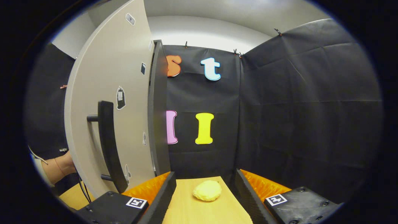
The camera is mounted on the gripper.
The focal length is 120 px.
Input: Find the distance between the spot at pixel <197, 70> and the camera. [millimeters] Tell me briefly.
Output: Close to 457 mm.
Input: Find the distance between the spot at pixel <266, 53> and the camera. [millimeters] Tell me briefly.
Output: Close to 331 mm.
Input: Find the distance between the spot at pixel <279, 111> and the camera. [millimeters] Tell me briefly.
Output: Close to 294 mm.
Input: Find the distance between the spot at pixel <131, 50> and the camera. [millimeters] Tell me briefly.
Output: Close to 103 mm.
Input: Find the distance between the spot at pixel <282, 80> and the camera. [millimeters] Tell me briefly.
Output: Close to 279 mm.
